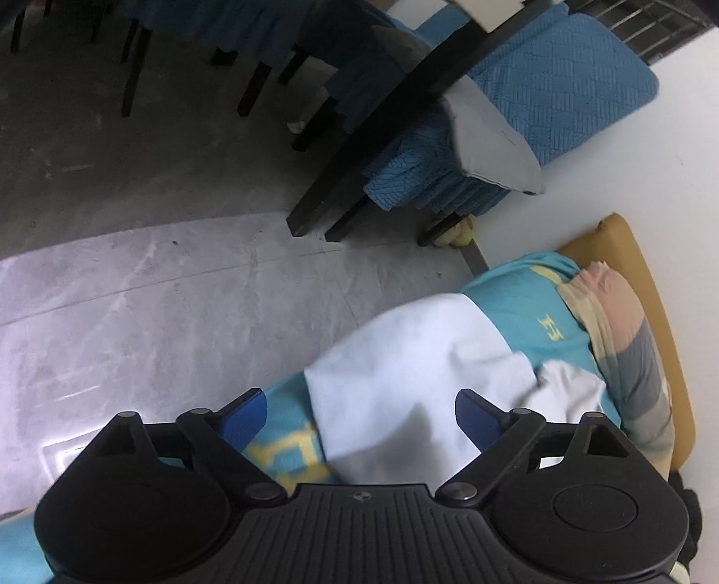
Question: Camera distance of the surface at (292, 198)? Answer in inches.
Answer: about 30.7 inches

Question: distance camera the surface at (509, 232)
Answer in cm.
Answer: about 101.8 centimeters

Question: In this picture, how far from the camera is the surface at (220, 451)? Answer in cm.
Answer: about 7.3 centimeters

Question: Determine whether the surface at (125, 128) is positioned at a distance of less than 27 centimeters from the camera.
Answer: no

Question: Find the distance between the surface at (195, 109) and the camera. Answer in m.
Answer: about 0.672 meters

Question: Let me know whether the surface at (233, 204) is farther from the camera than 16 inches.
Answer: yes

